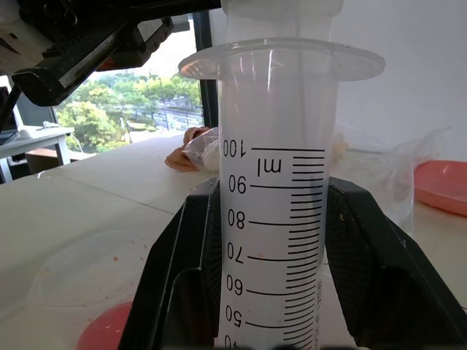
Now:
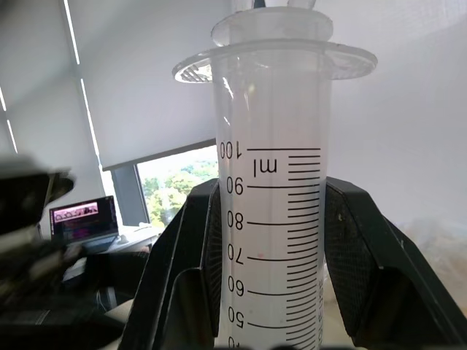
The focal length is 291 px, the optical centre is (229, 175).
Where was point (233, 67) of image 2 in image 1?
moved
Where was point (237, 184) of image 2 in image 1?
moved
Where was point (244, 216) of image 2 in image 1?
moved
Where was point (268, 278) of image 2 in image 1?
moved
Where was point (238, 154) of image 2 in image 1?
moved
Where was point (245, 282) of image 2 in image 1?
moved
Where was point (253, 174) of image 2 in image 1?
moved
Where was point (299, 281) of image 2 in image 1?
moved
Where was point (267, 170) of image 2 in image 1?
moved
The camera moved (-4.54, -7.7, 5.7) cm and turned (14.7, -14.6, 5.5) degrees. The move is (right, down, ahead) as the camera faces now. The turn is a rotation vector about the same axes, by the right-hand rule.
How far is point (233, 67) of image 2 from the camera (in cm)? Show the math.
Same point in image 1: it moved, so can't triangulate
Estimated depth: about 8.1 cm
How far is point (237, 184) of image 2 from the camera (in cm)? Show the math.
Same point in image 1: it moved, so can't triangulate
Estimated depth: about 8.3 cm
